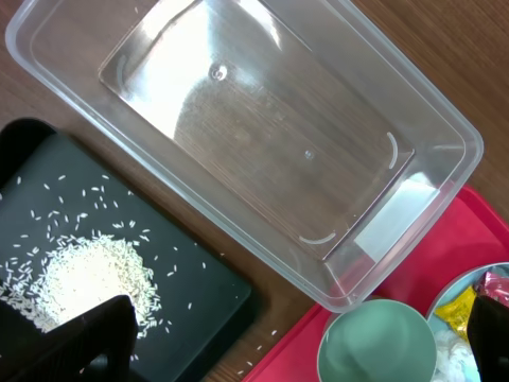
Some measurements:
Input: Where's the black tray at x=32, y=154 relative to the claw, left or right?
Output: left
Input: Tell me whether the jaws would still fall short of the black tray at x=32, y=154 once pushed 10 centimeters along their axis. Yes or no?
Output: yes
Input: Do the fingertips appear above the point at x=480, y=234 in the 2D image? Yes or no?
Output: no
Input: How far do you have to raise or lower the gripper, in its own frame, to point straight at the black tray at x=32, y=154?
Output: 3.9 centimeters down
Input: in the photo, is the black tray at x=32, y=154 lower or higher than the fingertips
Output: higher
